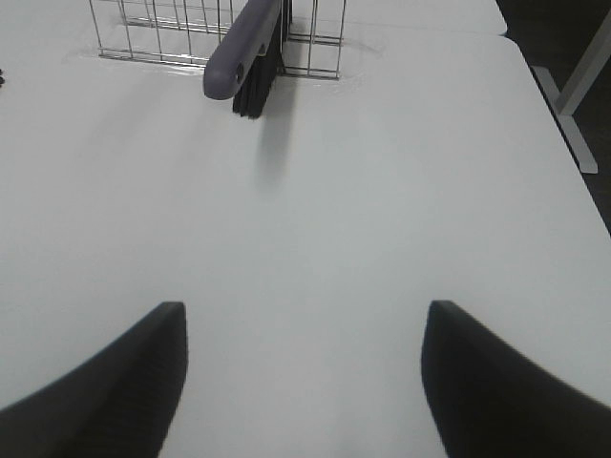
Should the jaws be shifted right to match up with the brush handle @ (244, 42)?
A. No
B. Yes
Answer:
A
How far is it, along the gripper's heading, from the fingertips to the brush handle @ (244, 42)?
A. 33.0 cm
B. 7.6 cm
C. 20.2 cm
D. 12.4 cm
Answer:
A
